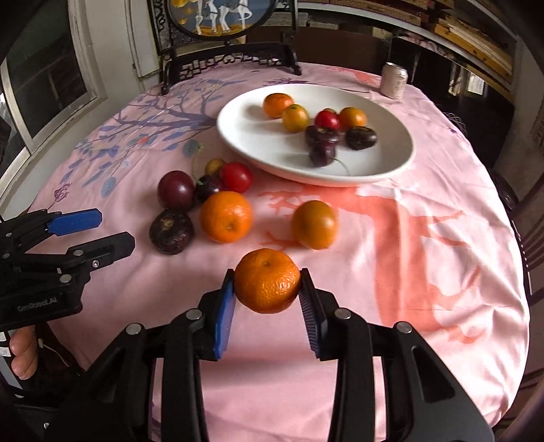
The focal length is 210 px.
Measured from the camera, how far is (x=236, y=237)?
154 mm

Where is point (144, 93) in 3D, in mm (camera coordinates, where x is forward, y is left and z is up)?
(462, 379, 391)

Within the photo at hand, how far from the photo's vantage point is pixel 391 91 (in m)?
0.370

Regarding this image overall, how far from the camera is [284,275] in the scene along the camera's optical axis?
0.104 meters

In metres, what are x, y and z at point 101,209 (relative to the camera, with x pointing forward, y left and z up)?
(0.198, 0.208, 0.015)

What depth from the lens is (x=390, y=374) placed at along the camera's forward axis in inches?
1.97

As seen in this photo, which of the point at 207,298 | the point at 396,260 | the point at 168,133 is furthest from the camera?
the point at 168,133

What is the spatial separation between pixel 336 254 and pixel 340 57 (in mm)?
1206

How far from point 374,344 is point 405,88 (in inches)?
28.71

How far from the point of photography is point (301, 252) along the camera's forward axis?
0.164m

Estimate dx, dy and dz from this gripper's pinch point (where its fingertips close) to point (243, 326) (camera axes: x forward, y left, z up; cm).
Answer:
(0.1, 1.9, -3.5)

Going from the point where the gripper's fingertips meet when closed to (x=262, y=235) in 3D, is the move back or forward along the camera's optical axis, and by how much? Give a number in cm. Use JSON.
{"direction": "forward", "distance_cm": 4.5}

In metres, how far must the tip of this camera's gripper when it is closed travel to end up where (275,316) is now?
0.029

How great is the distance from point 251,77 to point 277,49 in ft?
0.497

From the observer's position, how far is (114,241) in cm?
11.4

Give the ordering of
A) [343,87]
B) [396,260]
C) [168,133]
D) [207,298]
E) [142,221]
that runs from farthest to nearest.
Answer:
1. [343,87]
2. [168,133]
3. [142,221]
4. [396,260]
5. [207,298]

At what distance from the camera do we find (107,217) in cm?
19.0

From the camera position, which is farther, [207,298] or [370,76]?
[370,76]

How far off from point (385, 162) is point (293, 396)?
242mm

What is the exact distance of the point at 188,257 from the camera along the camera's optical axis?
0.163m

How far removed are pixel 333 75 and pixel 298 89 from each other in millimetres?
276

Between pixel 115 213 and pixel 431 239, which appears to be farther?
pixel 115 213

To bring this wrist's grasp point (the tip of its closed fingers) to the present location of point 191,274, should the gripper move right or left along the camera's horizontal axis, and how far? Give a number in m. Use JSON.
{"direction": "left", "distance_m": 0.062}

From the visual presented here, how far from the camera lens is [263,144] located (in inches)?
9.40

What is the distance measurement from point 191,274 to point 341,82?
53.9 cm

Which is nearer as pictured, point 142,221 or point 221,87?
point 142,221

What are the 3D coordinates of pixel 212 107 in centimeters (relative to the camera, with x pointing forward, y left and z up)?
(32.9, 10.2, 20.6)
